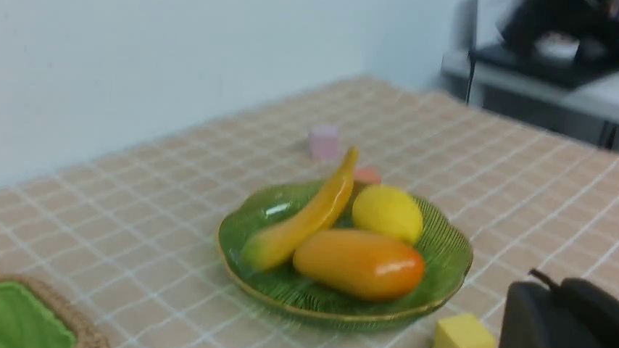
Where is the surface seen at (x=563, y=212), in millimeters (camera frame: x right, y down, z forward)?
(304, 45, 794)

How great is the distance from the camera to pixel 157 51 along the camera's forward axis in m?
0.88

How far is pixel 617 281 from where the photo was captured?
67.2 cm

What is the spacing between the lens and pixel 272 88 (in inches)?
42.20

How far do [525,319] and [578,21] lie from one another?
1.372 feet

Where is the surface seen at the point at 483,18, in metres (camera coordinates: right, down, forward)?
(0.382, -0.343, 1.449)

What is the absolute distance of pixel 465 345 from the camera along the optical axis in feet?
1.72

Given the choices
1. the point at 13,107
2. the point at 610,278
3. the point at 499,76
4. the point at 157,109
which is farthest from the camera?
the point at 499,76

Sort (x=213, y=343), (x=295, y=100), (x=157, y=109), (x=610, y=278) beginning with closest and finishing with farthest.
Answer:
(x=213, y=343) < (x=610, y=278) < (x=157, y=109) < (x=295, y=100)

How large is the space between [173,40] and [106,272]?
37.9 cm

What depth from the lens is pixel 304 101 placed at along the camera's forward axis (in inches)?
42.46

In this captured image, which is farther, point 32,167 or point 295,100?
point 295,100

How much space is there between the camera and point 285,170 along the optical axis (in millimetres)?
850

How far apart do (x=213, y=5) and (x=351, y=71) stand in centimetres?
36.8

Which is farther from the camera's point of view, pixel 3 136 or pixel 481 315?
pixel 3 136

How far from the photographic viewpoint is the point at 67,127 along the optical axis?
2.686 ft

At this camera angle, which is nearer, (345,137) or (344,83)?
(345,137)

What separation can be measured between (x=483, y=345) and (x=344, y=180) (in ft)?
0.77

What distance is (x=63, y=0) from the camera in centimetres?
75.8

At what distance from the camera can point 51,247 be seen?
66.8 centimetres

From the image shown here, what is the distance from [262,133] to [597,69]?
0.80 meters

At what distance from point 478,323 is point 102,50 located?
1.830ft

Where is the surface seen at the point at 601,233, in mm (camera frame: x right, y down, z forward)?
(332, 67, 758)
